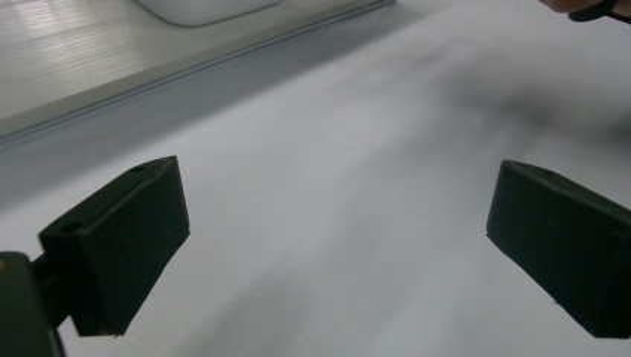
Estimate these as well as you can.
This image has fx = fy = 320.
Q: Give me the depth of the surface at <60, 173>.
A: 160 millimetres
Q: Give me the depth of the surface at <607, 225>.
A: 63 millimetres
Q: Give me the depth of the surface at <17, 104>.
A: 165 millimetres
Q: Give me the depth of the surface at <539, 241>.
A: 78 millimetres
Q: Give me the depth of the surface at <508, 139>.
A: 225 millimetres
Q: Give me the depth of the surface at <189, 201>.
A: 160 millimetres
